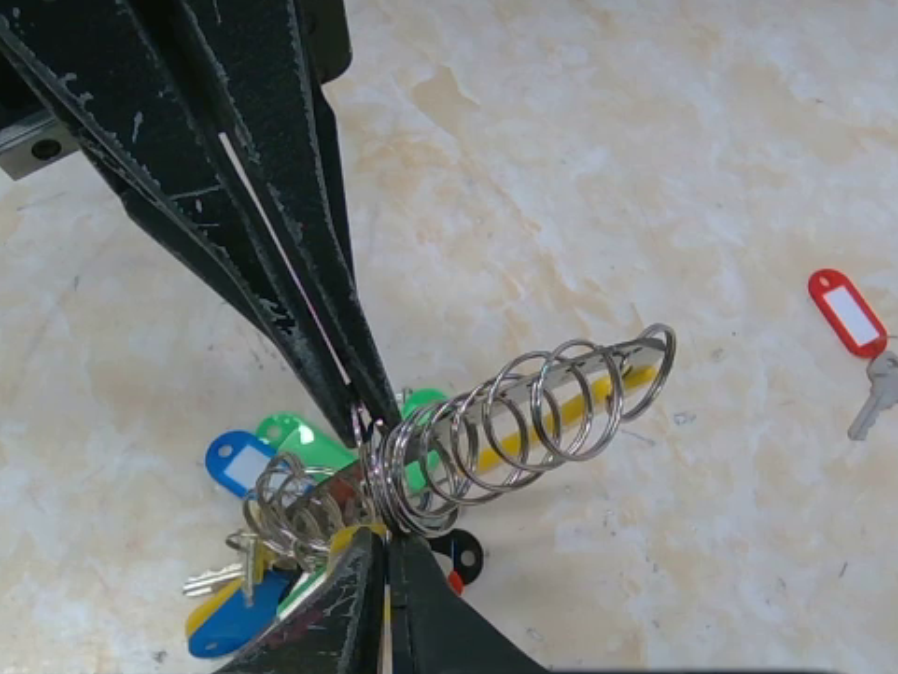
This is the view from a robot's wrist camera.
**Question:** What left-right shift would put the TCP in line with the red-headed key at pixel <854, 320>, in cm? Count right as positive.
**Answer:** 21.4

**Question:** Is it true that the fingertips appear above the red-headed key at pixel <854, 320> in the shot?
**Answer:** no

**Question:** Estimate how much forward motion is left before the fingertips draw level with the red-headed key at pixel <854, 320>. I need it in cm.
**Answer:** 18.6

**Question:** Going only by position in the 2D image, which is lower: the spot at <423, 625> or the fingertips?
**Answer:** the spot at <423, 625>

